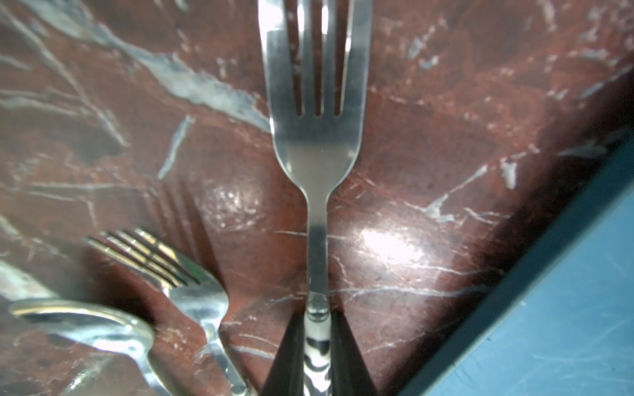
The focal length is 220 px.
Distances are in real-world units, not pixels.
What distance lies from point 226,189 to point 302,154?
0.026m

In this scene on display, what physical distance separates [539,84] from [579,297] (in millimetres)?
75

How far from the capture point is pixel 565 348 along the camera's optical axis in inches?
3.54

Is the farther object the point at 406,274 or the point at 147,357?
the point at 147,357

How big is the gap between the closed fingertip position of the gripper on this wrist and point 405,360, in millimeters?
50

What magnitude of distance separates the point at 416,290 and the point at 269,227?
61 millimetres

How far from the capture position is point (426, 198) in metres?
0.068

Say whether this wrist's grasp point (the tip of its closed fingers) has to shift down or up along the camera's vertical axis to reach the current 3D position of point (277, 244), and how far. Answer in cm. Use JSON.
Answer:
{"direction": "up", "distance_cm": 3.5}

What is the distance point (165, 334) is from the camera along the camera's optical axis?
0.328ft

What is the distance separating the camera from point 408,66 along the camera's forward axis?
0.053 metres

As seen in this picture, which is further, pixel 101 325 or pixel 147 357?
pixel 147 357

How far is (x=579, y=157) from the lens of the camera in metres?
0.062

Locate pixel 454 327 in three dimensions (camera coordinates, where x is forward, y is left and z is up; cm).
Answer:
(9.6, -6.0, -5.3)

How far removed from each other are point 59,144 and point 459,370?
0.167 m

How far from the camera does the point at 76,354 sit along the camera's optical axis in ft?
0.353

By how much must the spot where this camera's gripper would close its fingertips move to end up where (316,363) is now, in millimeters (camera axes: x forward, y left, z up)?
(-6, 0, -12)

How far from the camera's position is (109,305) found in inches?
3.60

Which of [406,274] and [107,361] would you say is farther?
[107,361]

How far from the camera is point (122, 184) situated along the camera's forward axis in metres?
0.067

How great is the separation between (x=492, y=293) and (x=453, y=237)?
2.3cm

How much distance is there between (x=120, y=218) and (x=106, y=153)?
0.021 meters

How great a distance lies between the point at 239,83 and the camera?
0.055m

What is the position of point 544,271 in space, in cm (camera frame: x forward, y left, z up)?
(6.1, -6.3, -1.9)

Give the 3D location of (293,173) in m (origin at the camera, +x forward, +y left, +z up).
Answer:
(0.063, 0.007, 0.006)

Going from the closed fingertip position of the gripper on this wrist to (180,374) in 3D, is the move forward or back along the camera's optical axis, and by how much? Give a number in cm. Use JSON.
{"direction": "forward", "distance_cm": 2.0}
